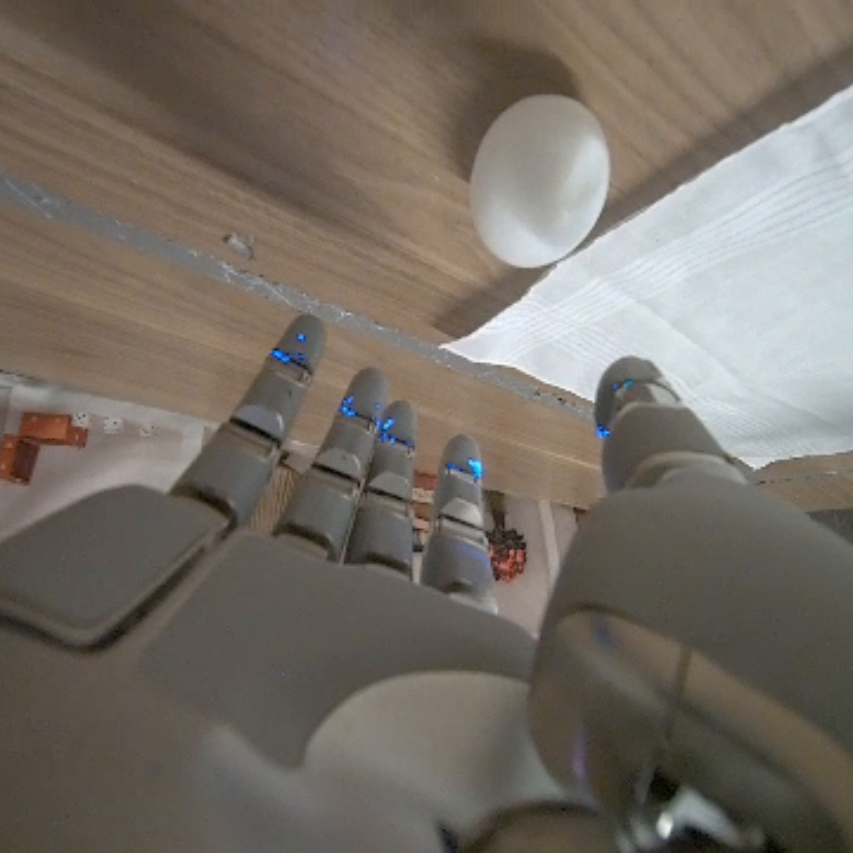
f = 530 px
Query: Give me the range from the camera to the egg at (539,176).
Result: 15.3 cm
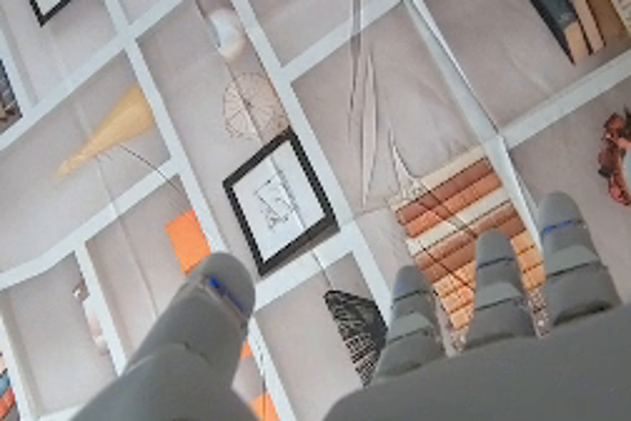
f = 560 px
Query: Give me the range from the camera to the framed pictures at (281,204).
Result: 56.9 cm
